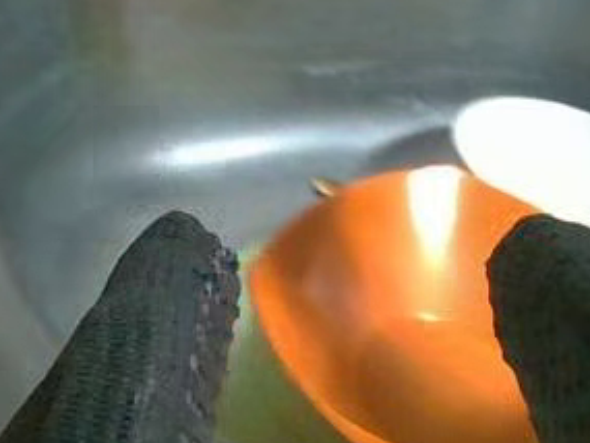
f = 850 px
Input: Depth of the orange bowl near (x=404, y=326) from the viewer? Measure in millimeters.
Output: Close to 408 millimeters.
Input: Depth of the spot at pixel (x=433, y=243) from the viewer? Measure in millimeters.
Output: Close to 418 millimeters.
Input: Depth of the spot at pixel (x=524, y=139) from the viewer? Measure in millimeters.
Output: Close to 536 millimeters.
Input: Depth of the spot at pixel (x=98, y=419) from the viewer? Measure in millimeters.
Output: Close to 66 millimeters.
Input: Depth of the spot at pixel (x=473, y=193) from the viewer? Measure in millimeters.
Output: Close to 419 millimeters.
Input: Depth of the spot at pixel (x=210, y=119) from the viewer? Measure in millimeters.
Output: Close to 502 millimeters.
